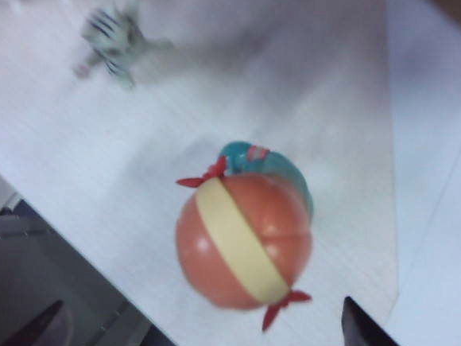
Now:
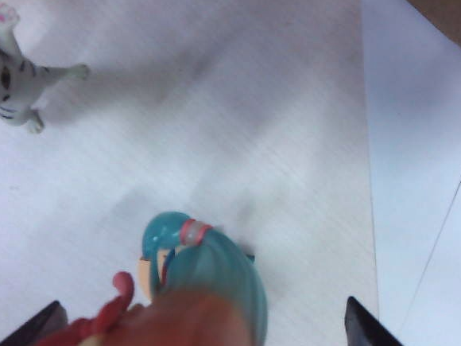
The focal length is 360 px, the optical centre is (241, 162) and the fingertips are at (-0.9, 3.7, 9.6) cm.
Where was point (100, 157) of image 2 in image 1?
[177, 111]
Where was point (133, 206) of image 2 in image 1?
[201, 149]
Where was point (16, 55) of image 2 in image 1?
[135, 23]
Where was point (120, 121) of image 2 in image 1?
[193, 83]
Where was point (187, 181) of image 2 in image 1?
[244, 131]
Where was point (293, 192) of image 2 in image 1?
[329, 143]
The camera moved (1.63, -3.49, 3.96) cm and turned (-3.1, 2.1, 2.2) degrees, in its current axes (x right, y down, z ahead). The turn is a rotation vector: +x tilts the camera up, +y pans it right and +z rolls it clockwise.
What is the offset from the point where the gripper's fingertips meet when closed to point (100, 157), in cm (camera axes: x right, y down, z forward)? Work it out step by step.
In image 1: (177, 111)
Lens distortion: small
Corrected for the turn = (177, 111) rotated by (3.1, -2.1, -2.2) degrees = (160, 93)
Shift in y = 93 - 157 = -64 px
Pixels from centre = 93 - 162 = -69 px
Depth = (focal length * move down - pixels from centre * move ahead) / shift = (360 * (-3.49) - (-69) * 3.96) / (-64) = (-1256.4 - (-273.24)) / (-64) = -983.16 / (-64) = 15.4 cm
Right of the camera = (x - centre x) * depth / focal length = (100 - 241) * 15.4 / 360 = -6.0 cm
Down from the camera = (y - centre y) * depth / focal length = (157 - 162) * 15.4 / 360 = -0.2 cm
From the fingertips = (right, down, depth) - fingertips = (-6.0, -0.2, 15.4) - (-0.9, 3.7, 9.6) = (-5.1, -3.9, 5.8) cm
Between the fingers? no
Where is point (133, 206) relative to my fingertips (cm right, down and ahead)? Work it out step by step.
In image 1: (201, 149)
Lens distortion: small
Corrected for the turn = (201, 149) rotated by (3.1, -2.1, -2.2) degrees = (187, 131)
Shift in y = 131 - 206 = -75 px
Pixels from centre = 131 - 162 = -31 px
Depth = (focal length * move down - pixels from centre * move ahead) / shift = (360 * (-3.49) - (-31) * 3.96) / (-75) = (-1256.4 - (-122.76)) / (-75) = -1133.64 / (-75) = 15.1 cm
Right of the camera = (x - centre x) * depth / focal length = (133 - 241) * 15.1 / 360 = -4.5 cm
Down from the camera = (y - centre y) * depth / focal length = (206 - 162) * 15.1 / 360 = 1.8 cm
From the fingertips = (right, down, depth) - fingertips = (-4.5, 1.8, 15.1) - (-0.9, 3.7, 9.6) = (-3.6, -1.9, 5.5) cm
Between the fingers? no
